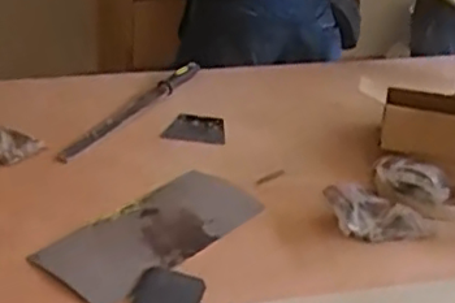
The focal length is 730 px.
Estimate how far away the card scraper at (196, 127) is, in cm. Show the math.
Endpoints: (160, 134), (225, 142)
Real span ≈ 11.4 cm
Span in the image = √((225 - 160)² + (142 - 134)²) = 65 px
Distance = focal length × real span / span in the image = 730 × 11.4 / 65 = 128.0 cm
